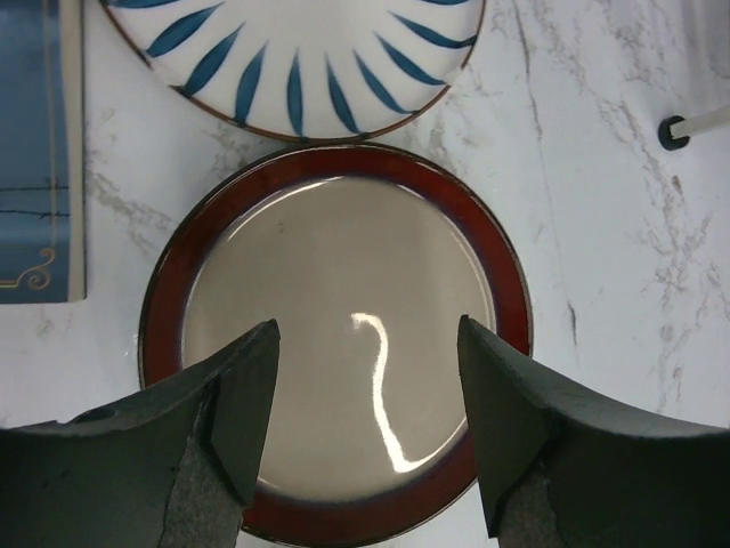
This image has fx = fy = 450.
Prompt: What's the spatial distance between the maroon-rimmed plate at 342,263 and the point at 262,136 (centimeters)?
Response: The segment joining the maroon-rimmed plate at 342,263 and the point at 262,136 has a length of 7.3 cm.

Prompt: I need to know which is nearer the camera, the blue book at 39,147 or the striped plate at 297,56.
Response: The blue book at 39,147 and the striped plate at 297,56 differ in depth, and the closer of them is the blue book.

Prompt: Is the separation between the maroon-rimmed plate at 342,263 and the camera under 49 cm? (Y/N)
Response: Y.

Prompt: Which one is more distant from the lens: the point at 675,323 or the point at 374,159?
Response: Seen from the camera, of the point at 675,323 and the point at 374,159 the further one is the point at 675,323.

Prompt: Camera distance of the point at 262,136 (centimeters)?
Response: The image puts the point at 262,136 at a depth of 21.2 cm.

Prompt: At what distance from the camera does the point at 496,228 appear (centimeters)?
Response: The distance from the camera to the point at 496,228 is 24.6 cm.

